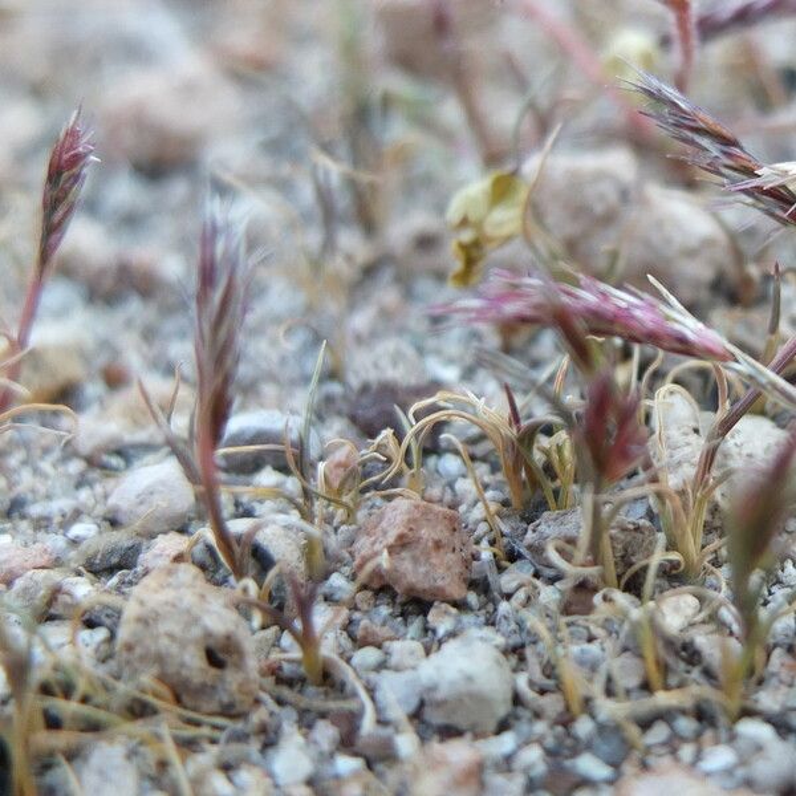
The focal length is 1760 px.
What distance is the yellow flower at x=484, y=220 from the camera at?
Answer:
~19.0 centimetres
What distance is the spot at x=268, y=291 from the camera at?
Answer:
~22.4 centimetres
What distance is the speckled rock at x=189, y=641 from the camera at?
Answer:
~14.4 centimetres
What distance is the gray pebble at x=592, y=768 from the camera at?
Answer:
~14.2 centimetres
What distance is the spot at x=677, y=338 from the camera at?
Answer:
~14.3 centimetres
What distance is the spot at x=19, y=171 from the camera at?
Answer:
~25.9 centimetres
